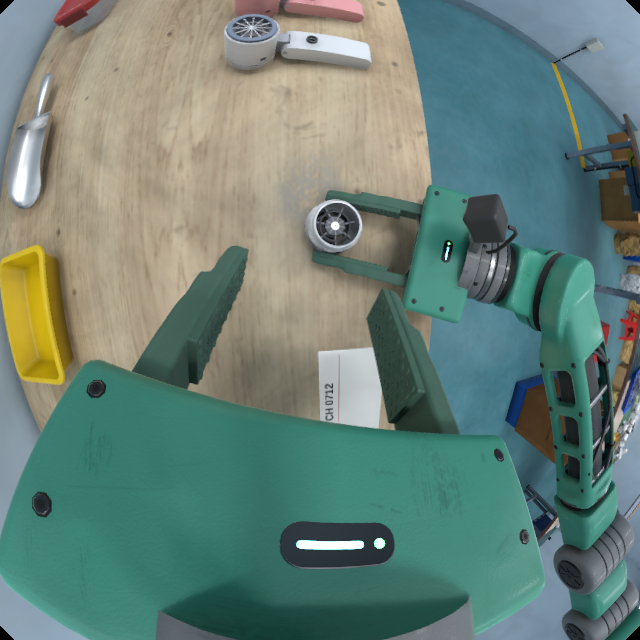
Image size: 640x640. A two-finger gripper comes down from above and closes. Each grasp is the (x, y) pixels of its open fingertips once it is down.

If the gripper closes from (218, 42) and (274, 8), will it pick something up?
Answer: No

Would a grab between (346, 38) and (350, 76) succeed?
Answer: No

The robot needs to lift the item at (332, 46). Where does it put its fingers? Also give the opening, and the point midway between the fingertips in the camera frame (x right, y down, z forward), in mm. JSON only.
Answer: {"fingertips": [[281, 27], [301, 66]], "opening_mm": 77, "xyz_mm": [-32, -304, 181]}

